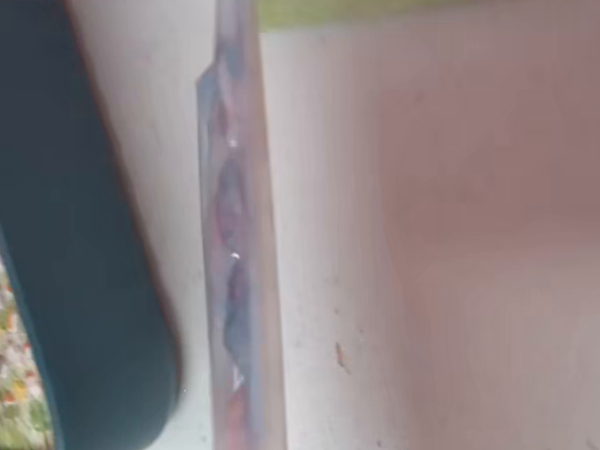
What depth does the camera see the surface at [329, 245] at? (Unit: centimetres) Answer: 18.9 centimetres
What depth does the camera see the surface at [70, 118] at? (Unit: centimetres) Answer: 22.6 centimetres
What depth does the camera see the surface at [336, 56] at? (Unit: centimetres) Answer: 18.3 centimetres
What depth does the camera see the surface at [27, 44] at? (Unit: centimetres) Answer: 21.8 centimetres
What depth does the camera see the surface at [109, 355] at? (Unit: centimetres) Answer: 20.1 centimetres
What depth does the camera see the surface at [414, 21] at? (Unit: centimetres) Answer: 16.9 centimetres
